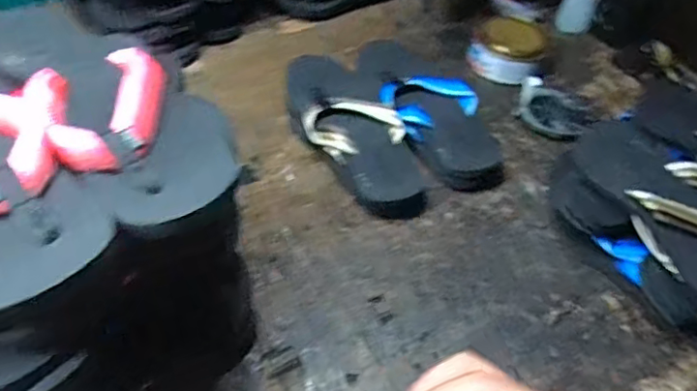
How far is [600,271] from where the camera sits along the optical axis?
0.619m

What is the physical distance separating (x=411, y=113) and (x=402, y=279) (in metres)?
0.210

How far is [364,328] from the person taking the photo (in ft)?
1.847

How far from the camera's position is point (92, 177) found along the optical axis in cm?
36.3

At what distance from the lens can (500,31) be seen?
0.805 m

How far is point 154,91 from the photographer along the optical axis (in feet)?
1.359

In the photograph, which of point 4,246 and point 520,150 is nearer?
point 4,246

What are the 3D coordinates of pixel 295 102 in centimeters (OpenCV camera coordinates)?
(-6.5, -11.5, 73.2)

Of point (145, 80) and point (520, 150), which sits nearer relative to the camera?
point (145, 80)

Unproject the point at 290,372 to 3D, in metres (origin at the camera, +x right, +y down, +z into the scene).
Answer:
(-0.051, 0.158, 0.530)

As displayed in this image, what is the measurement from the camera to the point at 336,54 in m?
0.803

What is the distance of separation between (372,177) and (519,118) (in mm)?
238

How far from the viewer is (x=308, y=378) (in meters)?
0.528

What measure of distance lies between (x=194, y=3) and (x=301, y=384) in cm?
48.5

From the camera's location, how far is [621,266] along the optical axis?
60.0cm

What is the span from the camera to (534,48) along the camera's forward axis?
2.599 feet

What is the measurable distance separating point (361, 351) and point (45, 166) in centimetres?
31.7

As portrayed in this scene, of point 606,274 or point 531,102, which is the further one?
point 531,102

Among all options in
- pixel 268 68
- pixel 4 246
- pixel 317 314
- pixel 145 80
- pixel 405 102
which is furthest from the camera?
pixel 268 68

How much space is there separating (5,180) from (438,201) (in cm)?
44.2

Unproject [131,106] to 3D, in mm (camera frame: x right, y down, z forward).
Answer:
(-147, -60, 400)

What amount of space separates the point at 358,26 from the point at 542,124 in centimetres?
31.7

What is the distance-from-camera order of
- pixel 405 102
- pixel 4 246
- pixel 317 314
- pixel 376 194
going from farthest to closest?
pixel 405 102 → pixel 376 194 → pixel 317 314 → pixel 4 246
